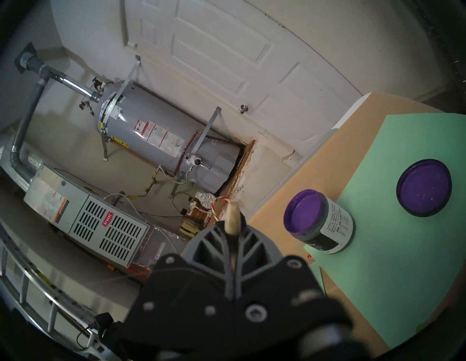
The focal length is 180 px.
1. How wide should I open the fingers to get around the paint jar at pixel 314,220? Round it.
7 cm.
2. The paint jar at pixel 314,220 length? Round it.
10 cm.
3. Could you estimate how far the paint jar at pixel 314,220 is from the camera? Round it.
21 cm.
